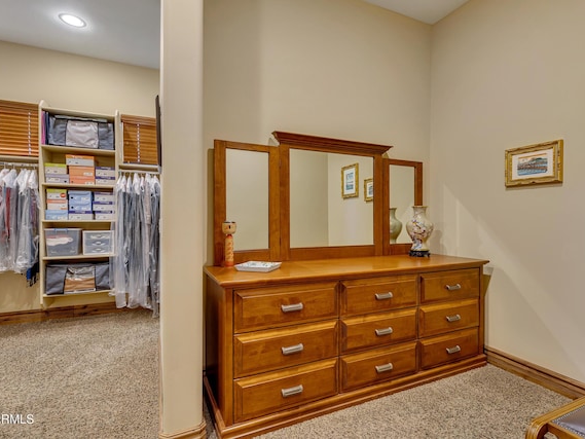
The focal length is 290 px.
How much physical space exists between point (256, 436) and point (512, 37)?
10.4 feet

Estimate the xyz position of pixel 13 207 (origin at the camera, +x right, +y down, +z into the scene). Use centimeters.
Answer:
(-274, -12, 287)

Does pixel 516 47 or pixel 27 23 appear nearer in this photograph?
pixel 516 47

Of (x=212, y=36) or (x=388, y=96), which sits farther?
(x=388, y=96)

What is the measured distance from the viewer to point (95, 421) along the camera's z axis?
5.28 ft

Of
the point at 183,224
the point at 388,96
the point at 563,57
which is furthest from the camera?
the point at 388,96

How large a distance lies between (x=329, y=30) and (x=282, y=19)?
0.43 m

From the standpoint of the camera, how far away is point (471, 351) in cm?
226

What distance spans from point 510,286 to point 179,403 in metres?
2.37

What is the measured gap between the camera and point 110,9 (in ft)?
8.69

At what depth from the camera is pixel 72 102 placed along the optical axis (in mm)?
3347

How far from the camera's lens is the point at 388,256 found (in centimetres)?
258

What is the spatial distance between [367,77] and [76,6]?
2.65 meters

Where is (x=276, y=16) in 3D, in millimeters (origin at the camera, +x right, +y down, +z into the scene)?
(-125, -1537, 2231)

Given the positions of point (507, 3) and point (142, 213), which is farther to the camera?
point (142, 213)

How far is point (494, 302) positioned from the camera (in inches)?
92.8

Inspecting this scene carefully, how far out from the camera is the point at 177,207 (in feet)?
4.63

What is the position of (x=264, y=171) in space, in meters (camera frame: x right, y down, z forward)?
(-0.20, -0.35, 2.16)

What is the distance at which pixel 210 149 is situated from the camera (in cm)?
202

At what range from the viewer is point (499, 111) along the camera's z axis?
7.60ft

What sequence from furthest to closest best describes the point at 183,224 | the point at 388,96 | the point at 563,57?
the point at 388,96, the point at 563,57, the point at 183,224

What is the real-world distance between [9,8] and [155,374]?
3.38 metres

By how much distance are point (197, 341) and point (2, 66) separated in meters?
3.75
